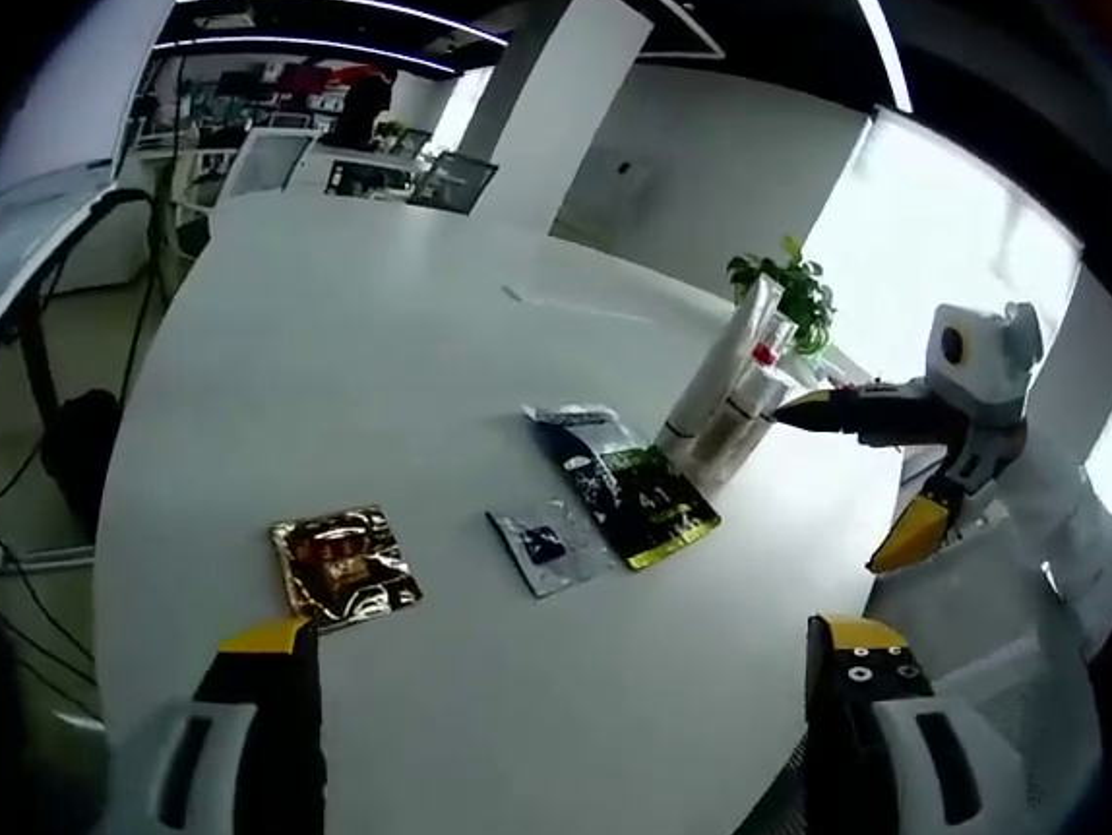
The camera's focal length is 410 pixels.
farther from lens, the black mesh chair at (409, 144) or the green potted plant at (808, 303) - The black mesh chair
